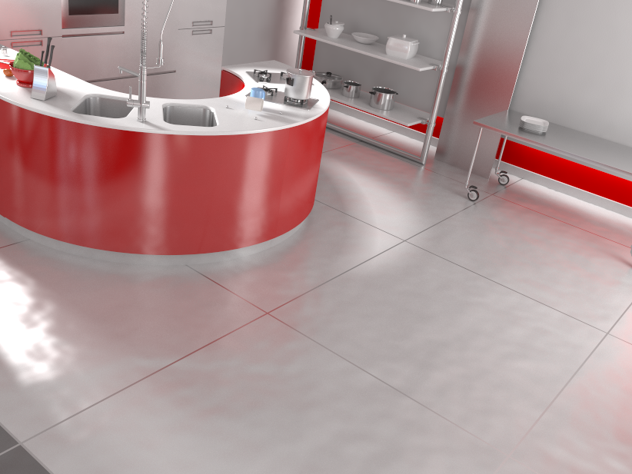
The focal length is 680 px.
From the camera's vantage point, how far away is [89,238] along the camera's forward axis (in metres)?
4.03

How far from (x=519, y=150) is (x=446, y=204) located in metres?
1.33

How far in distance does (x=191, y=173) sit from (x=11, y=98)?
3.57 ft

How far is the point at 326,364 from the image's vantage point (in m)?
3.54

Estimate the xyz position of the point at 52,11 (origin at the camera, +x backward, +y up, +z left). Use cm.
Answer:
(-526, 174, 203)

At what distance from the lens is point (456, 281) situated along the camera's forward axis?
14.9ft

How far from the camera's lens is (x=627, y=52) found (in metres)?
5.47

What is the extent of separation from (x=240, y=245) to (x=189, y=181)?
589 mm

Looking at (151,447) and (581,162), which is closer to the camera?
(151,447)

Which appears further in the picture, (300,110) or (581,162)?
(581,162)

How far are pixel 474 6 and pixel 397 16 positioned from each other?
0.86 m

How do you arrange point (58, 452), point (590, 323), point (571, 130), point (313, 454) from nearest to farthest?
point (58, 452), point (313, 454), point (590, 323), point (571, 130)

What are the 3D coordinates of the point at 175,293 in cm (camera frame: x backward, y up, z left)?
(-392, -33, 81)

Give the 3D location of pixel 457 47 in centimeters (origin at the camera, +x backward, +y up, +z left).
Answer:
(-635, 177, -132)

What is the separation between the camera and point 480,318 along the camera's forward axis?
4171mm

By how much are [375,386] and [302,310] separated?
727 millimetres

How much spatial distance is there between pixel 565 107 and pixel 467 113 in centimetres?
89

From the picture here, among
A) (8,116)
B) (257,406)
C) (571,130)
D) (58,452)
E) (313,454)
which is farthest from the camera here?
(571,130)

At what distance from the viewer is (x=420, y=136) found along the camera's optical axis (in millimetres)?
7171

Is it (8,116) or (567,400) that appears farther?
(8,116)

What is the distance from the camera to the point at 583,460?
3169mm

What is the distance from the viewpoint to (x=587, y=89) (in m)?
5.74

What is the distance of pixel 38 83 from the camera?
3.90 metres
